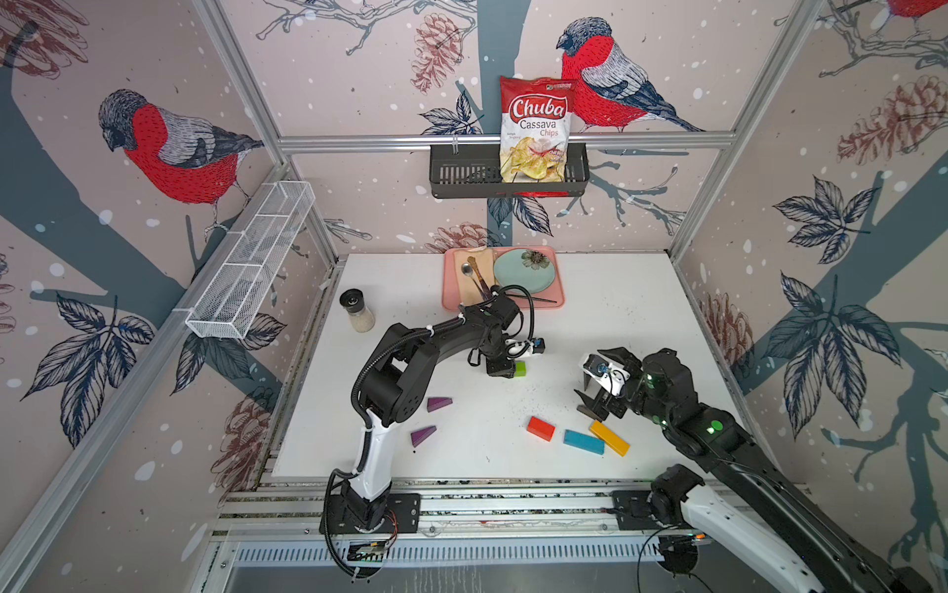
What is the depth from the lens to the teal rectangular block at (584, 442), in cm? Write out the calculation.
Opposite edges: (563, 435), (604, 448)
Actual size ≈ 9.5 cm
Size in the image = √((604 - 563)² + (448 - 435)²) = 43 px
Focal length ≈ 360 px
Depth = focal length × actual size / size in the image = 360 × 9.5 / 43 = 79.5 cm
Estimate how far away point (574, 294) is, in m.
1.124
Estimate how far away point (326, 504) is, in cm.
72.3
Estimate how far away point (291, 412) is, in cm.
90.0
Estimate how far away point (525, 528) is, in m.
0.731
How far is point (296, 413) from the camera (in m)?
0.892
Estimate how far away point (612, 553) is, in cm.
70.5
